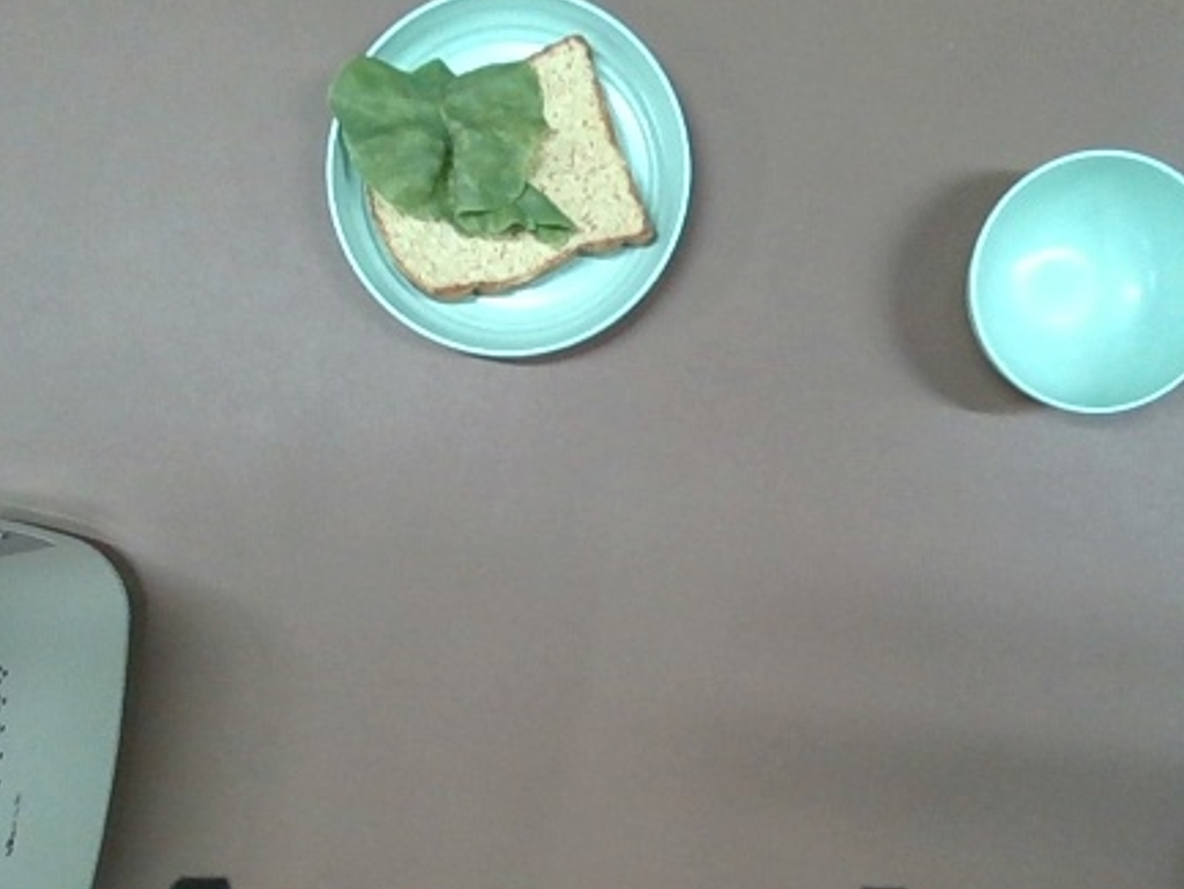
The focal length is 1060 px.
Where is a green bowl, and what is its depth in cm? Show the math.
Pixel: (1100, 266)
Edges: (1099, 151), (1099, 411)
Apparent size = 411 - 151 = 260 px
Actual size ~ 13.6 cm
Distance = focal length * actual size / apparent size = 1060 * 13.6 / 260 = 55.4 cm
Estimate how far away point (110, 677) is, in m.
0.60
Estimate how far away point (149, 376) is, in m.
0.62
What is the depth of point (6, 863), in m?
0.52
